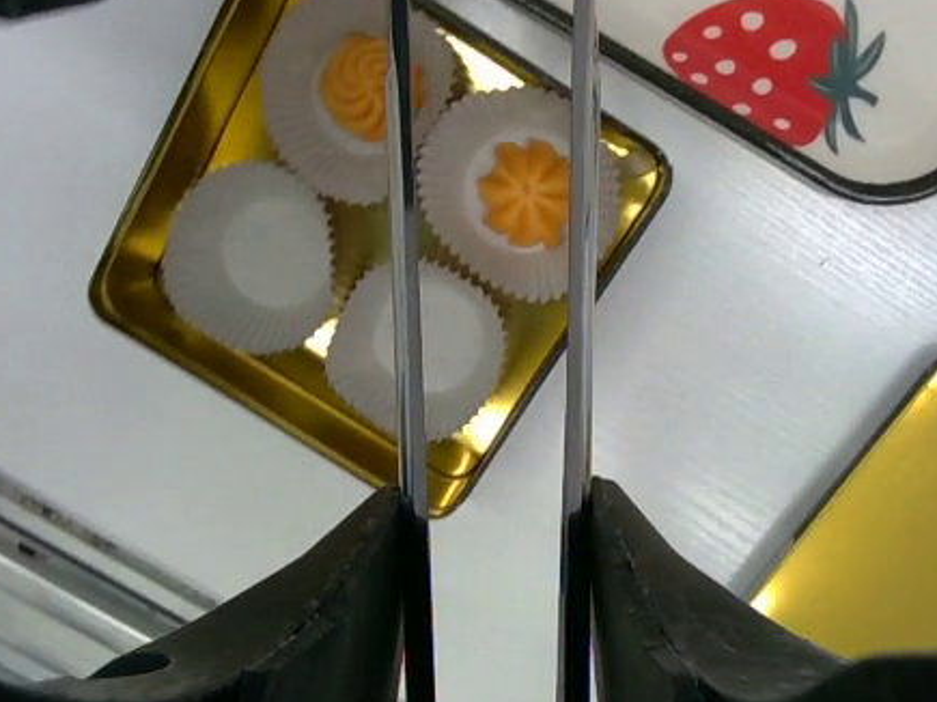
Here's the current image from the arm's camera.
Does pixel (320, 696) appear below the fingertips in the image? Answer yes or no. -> yes
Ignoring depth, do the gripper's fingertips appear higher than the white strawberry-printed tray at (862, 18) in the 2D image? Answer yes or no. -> no
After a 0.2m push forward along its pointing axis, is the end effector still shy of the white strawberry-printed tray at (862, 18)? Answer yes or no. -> yes
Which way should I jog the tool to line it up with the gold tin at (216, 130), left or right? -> left
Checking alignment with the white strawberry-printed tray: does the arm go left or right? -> right
